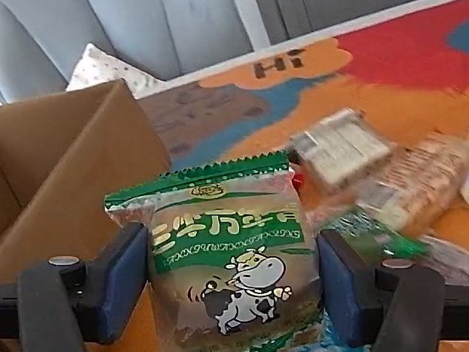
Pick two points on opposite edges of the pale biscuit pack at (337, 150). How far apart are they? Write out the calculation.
Physical span ≈ 5.1 cm
Endpoints: (309, 174), (369, 125)
Span in pixels = sqrt((369 - 309)^2 + (174 - 125)^2) = 77 px
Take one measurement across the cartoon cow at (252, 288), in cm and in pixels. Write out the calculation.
Physical span ≈ 1.9 cm
Endpoints: (207, 311), (284, 273)
Span in pixels = sqrt((284 - 207)^2 + (311 - 273)^2) = 86 px
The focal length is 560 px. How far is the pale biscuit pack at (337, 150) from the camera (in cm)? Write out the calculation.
Distance from the camera = focal length * physical span / span in pixels = 560 * 5.1 / 77 = 37.1 cm
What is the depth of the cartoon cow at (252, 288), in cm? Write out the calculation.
Distance from the camera = focal length * physical span / span in pixels = 560 * 1.9 / 86 = 12.4 cm
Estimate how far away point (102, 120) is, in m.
0.328
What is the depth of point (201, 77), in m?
0.605
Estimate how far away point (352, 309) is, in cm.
9.2
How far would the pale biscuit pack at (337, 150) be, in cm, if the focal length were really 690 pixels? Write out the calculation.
Distance from the camera = focal length * physical span / span in pixels = 690 * 5.1 / 77 = 45.7 cm
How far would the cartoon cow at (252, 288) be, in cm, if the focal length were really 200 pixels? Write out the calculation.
Distance from the camera = focal length * physical span / span in pixels = 200 * 1.9 / 86 = 4.4 cm
